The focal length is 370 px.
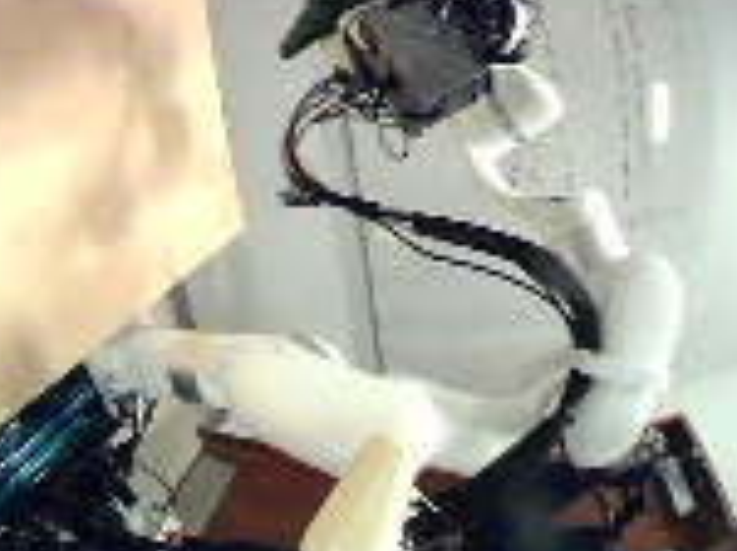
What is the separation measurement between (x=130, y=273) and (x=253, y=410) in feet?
0.837

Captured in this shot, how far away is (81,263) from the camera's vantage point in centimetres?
35.4

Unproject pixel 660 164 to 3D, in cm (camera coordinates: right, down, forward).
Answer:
(83.5, -23.2, 88.7)

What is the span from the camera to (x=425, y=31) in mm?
229

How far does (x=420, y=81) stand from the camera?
23.1 cm

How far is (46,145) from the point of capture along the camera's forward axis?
0.286 metres

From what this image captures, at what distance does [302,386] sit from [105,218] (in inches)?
11.86

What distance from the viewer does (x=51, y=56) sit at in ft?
0.858

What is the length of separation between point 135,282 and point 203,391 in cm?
17.9

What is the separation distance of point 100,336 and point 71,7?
1.290 ft

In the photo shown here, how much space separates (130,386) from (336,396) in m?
0.274

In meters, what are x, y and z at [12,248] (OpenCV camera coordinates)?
(-0.331, 0.006, 0.266)

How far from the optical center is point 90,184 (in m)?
0.355

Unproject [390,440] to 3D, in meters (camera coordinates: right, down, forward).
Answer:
(0.019, 0.132, 0.304)

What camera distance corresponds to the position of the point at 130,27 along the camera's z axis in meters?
0.364

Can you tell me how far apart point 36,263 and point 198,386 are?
208 millimetres

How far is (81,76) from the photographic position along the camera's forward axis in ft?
1.012

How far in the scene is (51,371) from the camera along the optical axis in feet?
1.048
